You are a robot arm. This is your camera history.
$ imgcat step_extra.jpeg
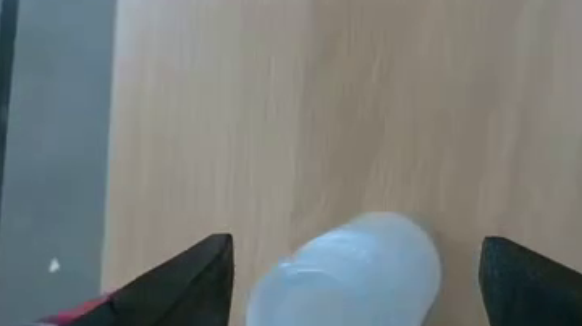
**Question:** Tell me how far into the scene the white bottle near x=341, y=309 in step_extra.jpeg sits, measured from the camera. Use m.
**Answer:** 0.098 meters

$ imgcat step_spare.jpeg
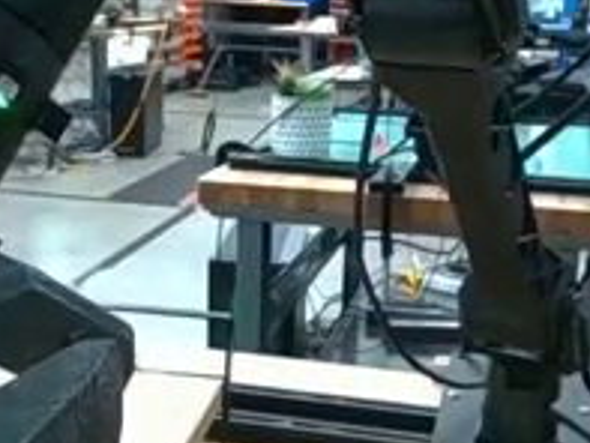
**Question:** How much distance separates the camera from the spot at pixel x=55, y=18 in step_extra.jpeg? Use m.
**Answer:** 1.371 meters

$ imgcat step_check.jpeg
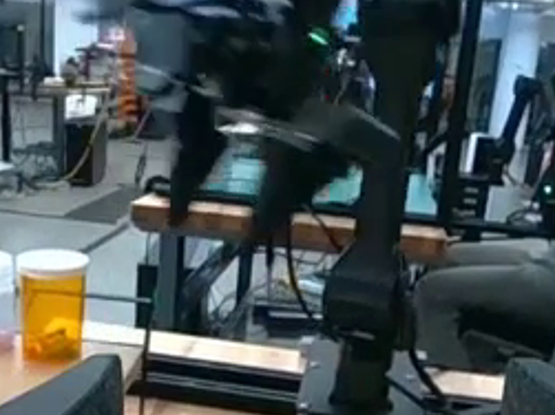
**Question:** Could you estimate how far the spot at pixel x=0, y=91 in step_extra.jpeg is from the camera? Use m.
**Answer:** 1.466 meters

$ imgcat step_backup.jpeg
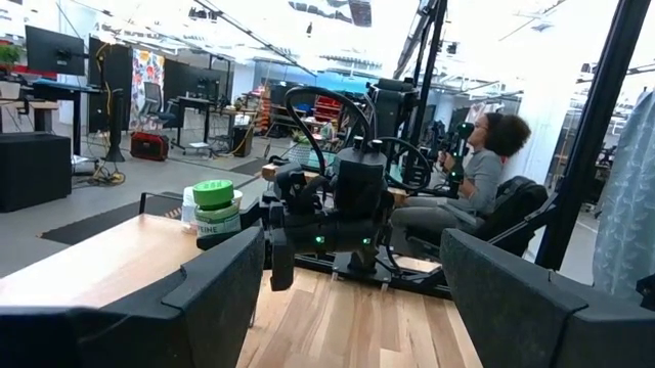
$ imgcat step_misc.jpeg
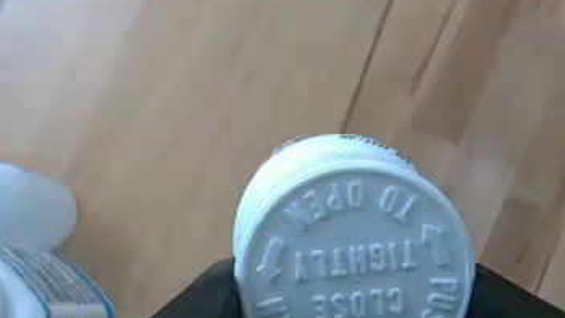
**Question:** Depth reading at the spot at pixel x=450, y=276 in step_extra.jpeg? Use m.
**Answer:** 0.158 meters

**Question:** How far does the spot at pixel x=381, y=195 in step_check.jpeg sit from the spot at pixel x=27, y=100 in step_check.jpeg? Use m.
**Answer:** 5.655 meters

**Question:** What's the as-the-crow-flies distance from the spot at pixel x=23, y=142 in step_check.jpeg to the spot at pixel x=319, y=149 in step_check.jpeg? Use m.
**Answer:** 5.760 meters

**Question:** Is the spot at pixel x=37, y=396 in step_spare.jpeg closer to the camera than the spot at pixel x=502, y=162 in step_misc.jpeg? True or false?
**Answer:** True

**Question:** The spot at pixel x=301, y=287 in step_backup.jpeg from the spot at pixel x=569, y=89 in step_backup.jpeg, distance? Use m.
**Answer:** 4.307 meters

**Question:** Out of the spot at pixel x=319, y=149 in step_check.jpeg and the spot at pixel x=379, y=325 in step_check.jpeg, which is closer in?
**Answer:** The spot at pixel x=319, y=149 in step_check.jpeg

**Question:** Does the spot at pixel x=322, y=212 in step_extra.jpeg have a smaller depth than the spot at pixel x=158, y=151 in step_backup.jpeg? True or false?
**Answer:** True

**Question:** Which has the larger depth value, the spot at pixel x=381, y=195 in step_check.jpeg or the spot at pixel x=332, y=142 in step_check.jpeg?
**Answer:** The spot at pixel x=381, y=195 in step_check.jpeg

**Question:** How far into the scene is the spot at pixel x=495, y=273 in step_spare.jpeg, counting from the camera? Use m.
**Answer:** 0.671 meters

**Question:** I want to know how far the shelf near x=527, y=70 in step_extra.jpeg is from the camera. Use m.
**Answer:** 0.146 meters

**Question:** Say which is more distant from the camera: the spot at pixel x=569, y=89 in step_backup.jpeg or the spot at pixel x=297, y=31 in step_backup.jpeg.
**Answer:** The spot at pixel x=297, y=31 in step_backup.jpeg

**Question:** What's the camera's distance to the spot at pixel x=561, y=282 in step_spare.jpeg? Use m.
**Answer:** 0.702 meters

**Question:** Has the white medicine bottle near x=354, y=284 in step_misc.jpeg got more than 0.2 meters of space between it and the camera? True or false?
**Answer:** False

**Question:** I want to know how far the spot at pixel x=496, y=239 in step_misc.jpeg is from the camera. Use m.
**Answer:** 0.364 meters

